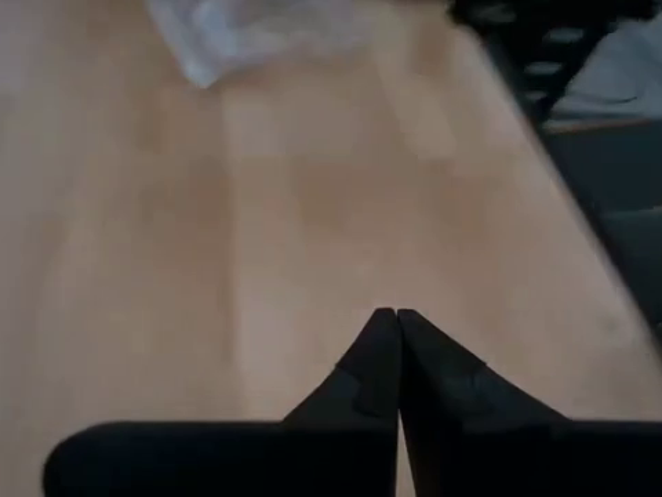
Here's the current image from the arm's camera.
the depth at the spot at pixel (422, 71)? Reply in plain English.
38.8cm from the camera.
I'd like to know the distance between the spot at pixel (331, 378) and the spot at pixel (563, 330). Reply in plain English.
23.3cm
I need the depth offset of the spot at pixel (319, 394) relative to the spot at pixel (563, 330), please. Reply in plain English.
Around -19.1cm, I think.
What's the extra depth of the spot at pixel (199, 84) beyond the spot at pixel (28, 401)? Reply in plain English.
13.2cm more distance.
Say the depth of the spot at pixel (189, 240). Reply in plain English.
25.1cm.
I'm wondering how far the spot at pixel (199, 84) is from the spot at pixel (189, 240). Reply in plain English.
Roughly 13.7cm.
